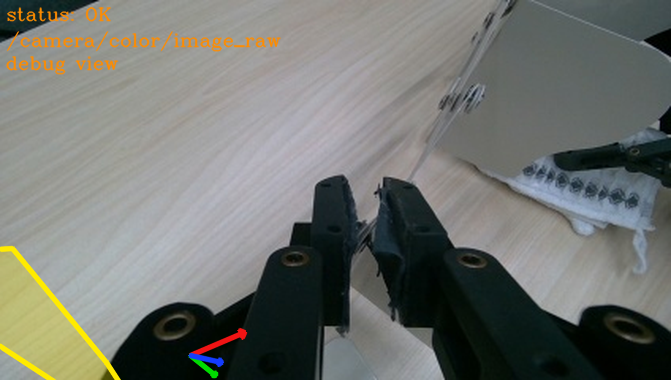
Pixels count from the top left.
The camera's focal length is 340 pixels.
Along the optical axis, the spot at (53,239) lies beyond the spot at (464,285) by 18.5 cm.
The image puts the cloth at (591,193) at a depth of 28.1 cm.
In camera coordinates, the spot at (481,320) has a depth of 5.6 cm.
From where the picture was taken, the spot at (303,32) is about 35.6 cm away.
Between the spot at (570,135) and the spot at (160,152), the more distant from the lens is the spot at (160,152).
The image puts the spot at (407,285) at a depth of 8.0 cm.
